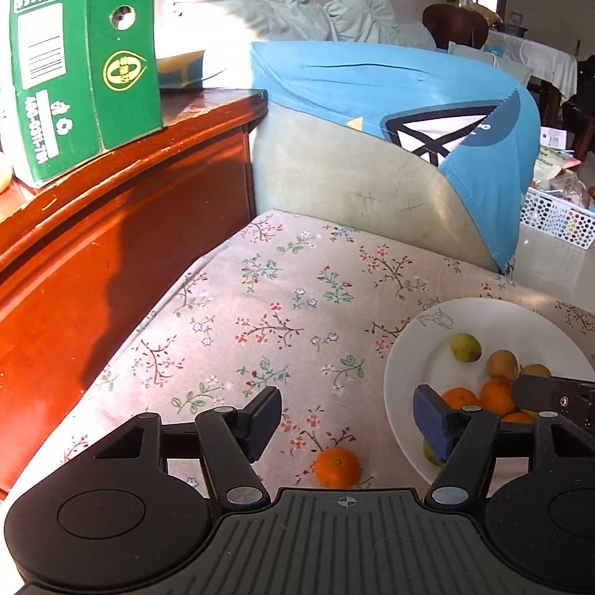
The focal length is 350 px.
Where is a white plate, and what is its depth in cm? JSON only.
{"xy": [419, 358], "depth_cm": 28.5}
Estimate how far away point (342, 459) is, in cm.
21.2
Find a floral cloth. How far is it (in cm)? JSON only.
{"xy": [301, 305], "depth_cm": 33.2}
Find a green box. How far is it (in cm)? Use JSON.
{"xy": [98, 77], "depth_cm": 15.1}
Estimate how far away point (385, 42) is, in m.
0.907
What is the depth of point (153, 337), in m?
0.289
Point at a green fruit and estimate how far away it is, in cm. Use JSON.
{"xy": [466, 349], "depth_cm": 28.4}
